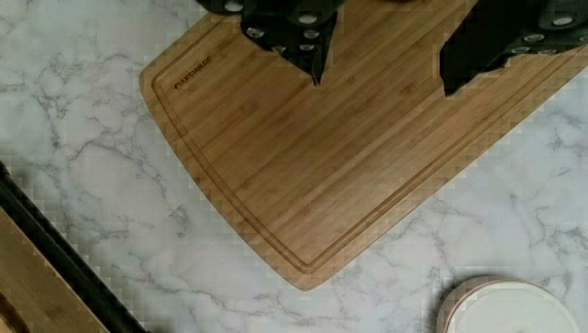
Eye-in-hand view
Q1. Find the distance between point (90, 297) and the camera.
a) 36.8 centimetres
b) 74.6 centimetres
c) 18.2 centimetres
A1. a

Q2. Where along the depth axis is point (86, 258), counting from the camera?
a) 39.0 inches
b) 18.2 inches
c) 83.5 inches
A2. b

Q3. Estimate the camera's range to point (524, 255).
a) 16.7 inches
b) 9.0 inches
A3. a

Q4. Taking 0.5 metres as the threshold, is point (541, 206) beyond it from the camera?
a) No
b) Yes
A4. a

